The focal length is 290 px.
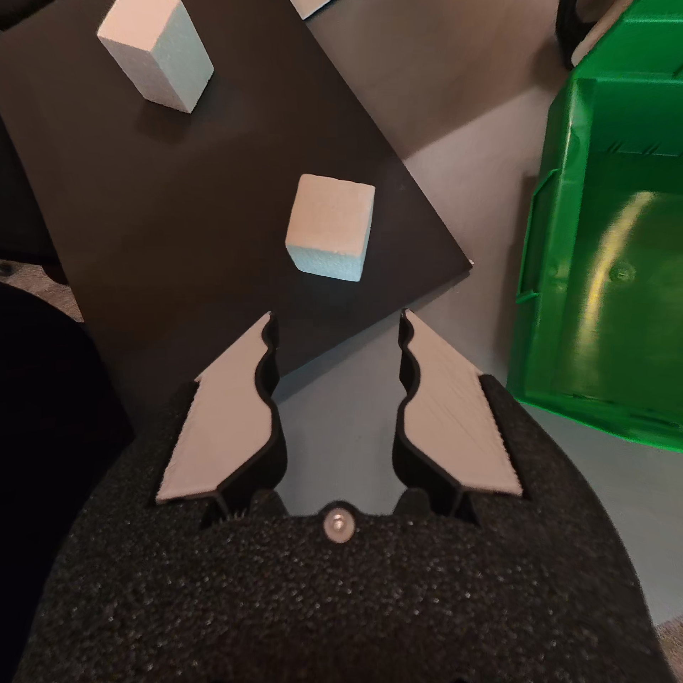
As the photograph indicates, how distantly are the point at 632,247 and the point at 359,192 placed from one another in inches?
7.96

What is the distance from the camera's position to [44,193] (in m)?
0.256

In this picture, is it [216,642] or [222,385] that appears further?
[222,385]

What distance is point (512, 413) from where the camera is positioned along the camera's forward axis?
8.0 centimetres

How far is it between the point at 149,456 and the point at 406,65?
335mm

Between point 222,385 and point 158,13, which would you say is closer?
point 222,385

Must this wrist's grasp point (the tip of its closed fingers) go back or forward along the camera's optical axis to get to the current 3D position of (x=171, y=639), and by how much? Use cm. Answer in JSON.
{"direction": "back", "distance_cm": 11.4}

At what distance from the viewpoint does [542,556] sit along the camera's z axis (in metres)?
0.051

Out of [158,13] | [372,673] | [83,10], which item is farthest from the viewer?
[83,10]

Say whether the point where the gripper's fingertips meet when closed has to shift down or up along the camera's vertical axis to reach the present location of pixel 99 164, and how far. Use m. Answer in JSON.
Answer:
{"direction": "up", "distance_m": 0.144}

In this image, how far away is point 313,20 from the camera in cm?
26.4

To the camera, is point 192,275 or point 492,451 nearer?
point 492,451

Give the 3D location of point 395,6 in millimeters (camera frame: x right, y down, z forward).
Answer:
(48, -295, 253)

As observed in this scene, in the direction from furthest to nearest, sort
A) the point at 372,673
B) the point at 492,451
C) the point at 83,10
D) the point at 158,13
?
the point at 83,10 > the point at 158,13 > the point at 492,451 > the point at 372,673

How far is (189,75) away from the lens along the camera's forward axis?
240 mm

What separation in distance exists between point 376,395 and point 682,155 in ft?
0.916

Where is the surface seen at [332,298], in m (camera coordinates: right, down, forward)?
(-0.007, -0.034, 0.224)

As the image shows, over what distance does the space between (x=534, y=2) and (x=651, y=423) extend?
0.333 metres

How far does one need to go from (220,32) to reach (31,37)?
19.5 cm

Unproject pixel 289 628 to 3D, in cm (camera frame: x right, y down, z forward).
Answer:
(-0.7, 4.0, 4.0)

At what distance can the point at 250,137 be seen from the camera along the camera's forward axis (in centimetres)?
24.7

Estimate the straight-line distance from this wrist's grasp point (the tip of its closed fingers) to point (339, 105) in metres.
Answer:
0.208

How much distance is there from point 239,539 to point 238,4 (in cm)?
41.0

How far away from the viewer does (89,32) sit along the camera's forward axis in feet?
0.901

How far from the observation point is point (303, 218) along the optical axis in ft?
0.584

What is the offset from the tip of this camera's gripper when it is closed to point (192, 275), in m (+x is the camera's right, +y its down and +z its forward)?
(-0.122, -0.040, 0.083)

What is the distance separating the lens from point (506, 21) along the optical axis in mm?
237
